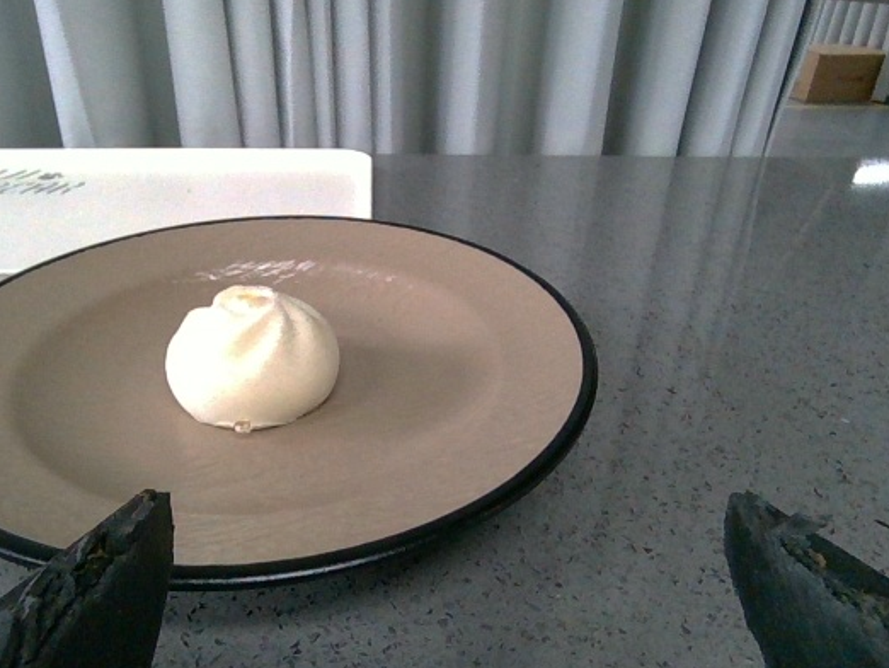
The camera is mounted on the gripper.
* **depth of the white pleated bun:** 22 cm
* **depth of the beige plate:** 26 cm
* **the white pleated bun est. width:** 6 cm
